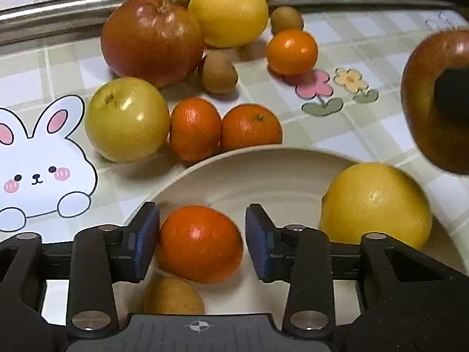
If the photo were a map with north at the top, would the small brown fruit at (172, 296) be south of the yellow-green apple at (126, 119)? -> yes
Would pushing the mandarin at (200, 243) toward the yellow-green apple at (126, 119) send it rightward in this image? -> no
